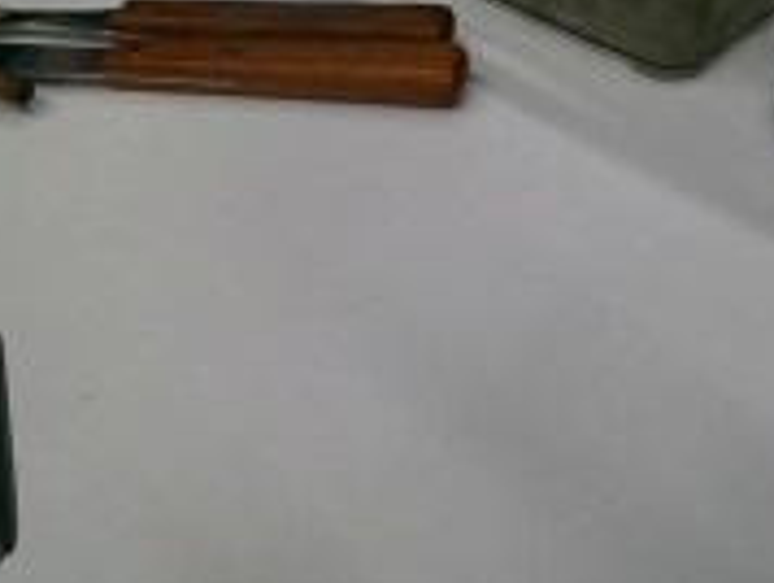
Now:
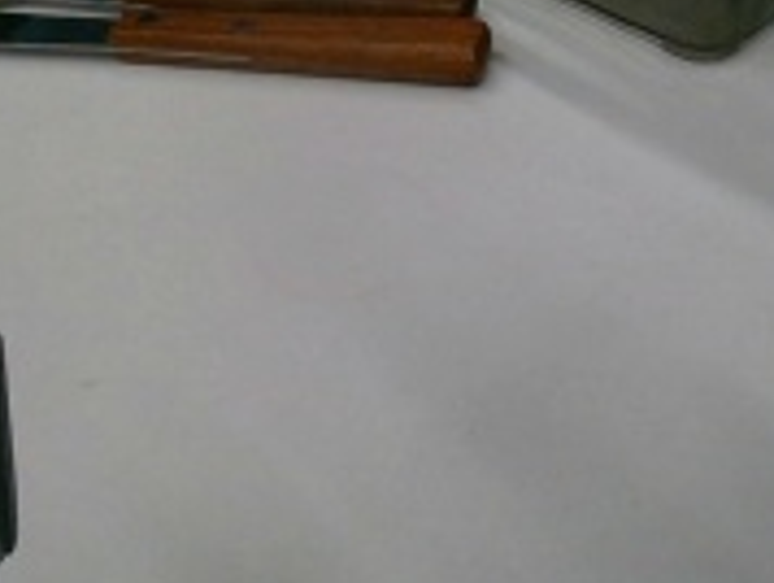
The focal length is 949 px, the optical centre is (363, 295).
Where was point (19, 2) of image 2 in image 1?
[14, 32]
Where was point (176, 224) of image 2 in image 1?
[167, 243]
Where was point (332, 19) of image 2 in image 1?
[316, 45]
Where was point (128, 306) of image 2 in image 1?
[122, 323]
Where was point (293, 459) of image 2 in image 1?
[282, 465]
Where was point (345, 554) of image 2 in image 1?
[333, 555]
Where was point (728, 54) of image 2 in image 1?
[695, 72]
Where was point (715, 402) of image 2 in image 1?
[684, 404]
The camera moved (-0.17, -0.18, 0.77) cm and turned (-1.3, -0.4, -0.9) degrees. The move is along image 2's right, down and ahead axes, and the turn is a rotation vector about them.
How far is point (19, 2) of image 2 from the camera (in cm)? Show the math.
Same point in image 1: (14, 32)
Lens distortion: small
Corrected for the turn = (14, 32) rotated by (1.3, 0.4, 0.9) degrees = (24, 4)
Parallax in x = 24 − 19 = 5 px, too small to triangulate
Depth by eye ≈ 27.0 cm
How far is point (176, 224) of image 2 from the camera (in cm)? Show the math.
Same point in image 1: (167, 243)
Lens distortion: small
Corrected for the turn = (167, 243) rotated by (1.3, 0.4, 0.9) degrees = (175, 218)
Parallax in y = 218 − 224 = -6 px, too small to triangulate
Depth by eye ≈ 20.6 cm
